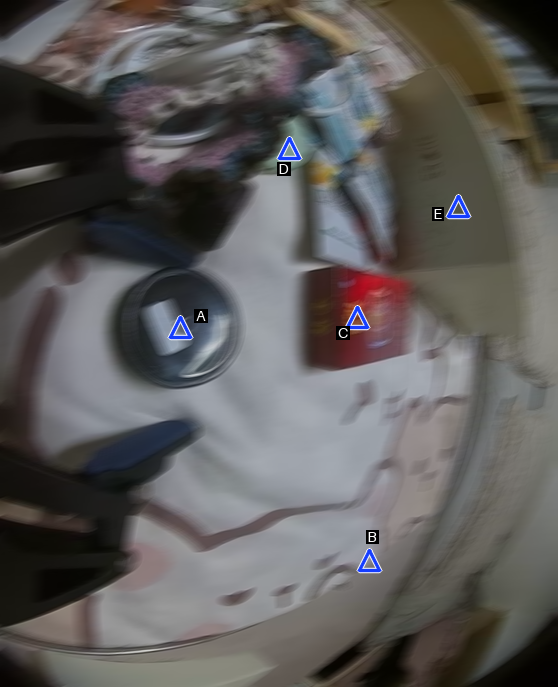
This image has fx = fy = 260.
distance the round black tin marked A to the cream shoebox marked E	22 centimetres
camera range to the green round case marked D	12 centimetres
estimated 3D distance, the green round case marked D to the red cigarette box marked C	10 centimetres
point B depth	24 centimetres
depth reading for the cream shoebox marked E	14 centimetres
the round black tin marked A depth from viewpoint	9 centimetres
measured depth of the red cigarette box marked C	14 centimetres
